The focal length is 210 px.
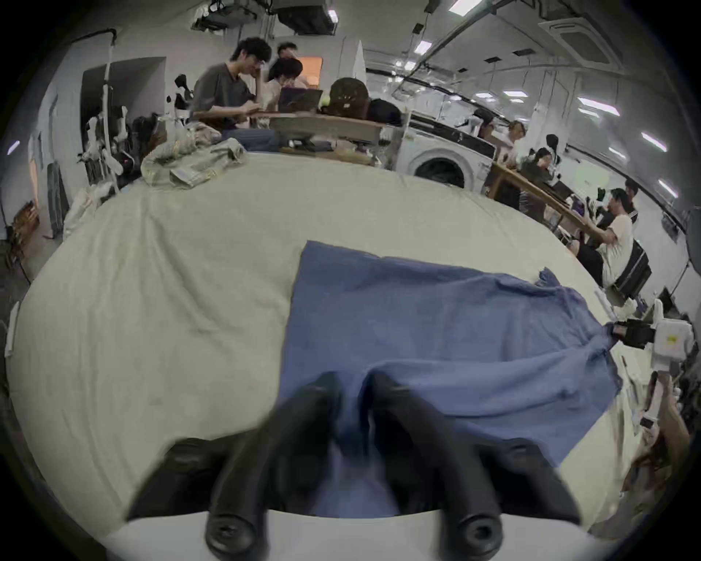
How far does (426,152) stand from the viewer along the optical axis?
1016 millimetres

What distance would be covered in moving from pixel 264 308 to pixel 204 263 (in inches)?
4.50

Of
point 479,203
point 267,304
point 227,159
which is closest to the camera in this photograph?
point 267,304

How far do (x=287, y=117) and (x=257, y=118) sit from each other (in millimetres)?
200

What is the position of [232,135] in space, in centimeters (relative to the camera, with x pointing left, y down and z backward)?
(70.4, -87.2, -91.0)

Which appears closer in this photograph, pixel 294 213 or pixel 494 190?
pixel 294 213

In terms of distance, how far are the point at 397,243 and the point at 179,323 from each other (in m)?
0.319

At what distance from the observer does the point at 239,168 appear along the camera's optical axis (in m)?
0.513

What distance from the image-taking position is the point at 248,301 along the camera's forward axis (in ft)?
0.656

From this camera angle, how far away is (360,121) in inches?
37.90

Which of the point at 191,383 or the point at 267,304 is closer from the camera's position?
the point at 191,383

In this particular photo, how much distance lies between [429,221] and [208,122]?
1.367 m

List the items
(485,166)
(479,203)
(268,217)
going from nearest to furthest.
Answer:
(268,217) → (479,203) → (485,166)

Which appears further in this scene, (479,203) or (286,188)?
(479,203)

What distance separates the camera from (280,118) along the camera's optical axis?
38.01 inches

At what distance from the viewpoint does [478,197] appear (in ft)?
2.549

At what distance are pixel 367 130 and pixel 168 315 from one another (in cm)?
130.7

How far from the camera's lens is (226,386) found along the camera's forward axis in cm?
13.7

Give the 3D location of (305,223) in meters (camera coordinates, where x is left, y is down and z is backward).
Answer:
(0.073, -0.093, -0.324)

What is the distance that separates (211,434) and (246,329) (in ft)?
0.333

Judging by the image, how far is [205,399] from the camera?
0.124 m

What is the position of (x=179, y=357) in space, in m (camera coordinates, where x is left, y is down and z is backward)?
(0.157, 0.070, -0.140)

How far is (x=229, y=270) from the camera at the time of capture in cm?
22.5
